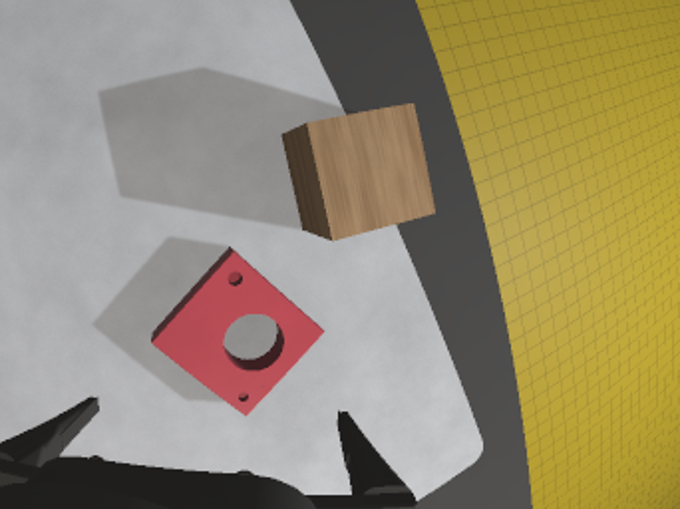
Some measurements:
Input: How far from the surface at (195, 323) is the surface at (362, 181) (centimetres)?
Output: about 11.8 centimetres
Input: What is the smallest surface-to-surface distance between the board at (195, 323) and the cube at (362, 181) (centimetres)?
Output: about 3.6 centimetres
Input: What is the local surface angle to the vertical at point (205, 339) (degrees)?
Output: about 90 deg
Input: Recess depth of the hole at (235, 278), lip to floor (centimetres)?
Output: about 1.1 centimetres
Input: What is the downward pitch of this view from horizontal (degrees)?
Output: about 69 deg
